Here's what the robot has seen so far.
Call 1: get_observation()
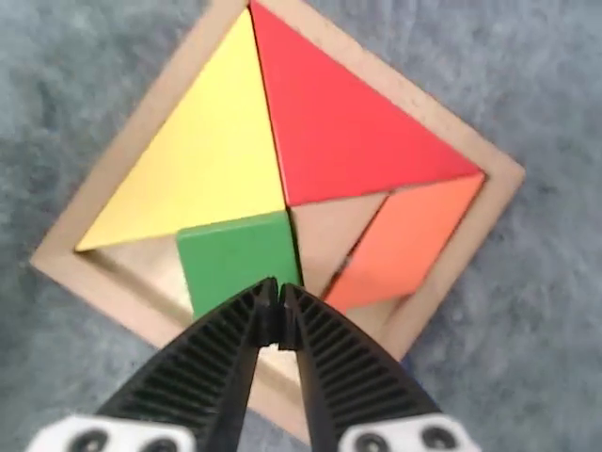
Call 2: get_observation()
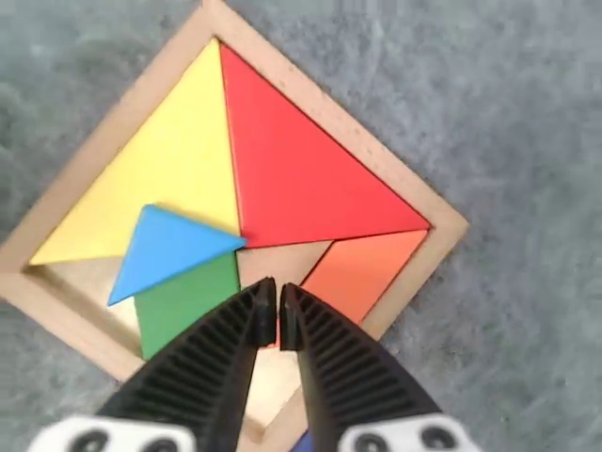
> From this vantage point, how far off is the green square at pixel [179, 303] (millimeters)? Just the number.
148
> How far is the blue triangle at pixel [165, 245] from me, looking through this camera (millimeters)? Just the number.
142
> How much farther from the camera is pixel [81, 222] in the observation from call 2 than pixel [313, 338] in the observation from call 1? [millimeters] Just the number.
40
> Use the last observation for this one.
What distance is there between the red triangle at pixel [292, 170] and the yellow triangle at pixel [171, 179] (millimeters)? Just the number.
42
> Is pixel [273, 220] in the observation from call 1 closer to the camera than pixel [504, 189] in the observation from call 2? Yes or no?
Yes.
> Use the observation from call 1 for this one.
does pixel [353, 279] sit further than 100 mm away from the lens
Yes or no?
Yes.
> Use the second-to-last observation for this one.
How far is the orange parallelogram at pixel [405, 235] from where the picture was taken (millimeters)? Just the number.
148
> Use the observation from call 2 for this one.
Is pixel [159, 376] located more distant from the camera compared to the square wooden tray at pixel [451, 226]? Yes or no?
No.
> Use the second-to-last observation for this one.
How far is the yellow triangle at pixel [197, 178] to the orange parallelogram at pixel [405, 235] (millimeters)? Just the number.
73
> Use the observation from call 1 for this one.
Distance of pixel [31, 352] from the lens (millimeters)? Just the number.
149
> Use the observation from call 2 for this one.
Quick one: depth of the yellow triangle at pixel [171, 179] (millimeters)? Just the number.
145
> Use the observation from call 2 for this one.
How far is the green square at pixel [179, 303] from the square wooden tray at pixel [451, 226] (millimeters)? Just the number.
101
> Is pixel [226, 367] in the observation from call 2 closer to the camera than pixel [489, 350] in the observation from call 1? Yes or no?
Yes.
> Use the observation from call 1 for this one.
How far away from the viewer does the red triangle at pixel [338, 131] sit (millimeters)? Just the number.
145
